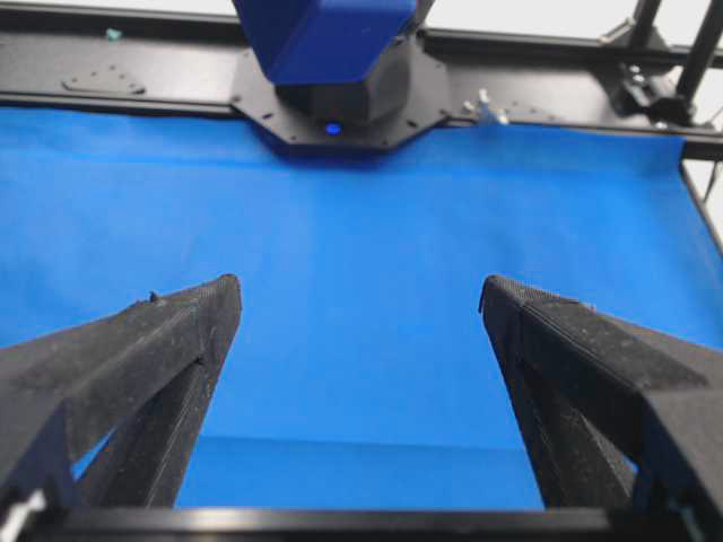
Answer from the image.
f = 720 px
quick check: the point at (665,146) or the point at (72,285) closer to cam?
point at (72,285)
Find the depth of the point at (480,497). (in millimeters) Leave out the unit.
407
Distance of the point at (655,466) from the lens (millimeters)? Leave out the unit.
88
